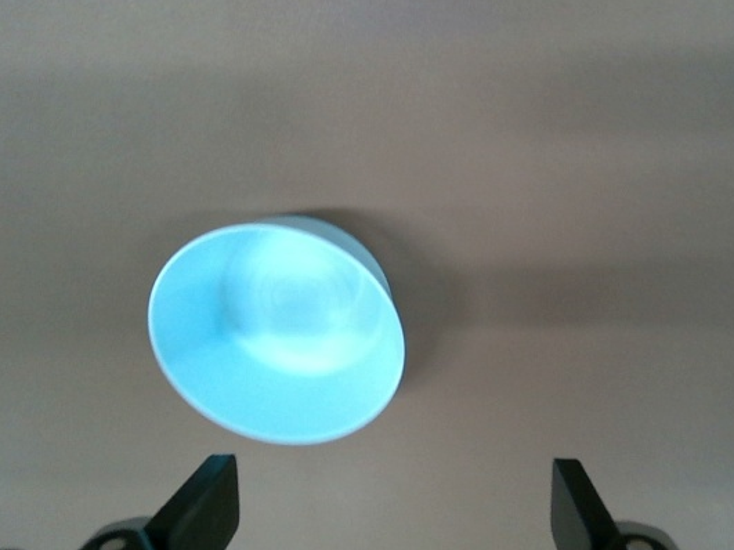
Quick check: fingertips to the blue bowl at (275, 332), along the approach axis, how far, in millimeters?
129 millimetres
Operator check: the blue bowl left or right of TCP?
left
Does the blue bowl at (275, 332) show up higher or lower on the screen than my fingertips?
higher
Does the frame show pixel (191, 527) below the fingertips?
yes
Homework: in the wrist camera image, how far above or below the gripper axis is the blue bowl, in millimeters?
14 millimetres up
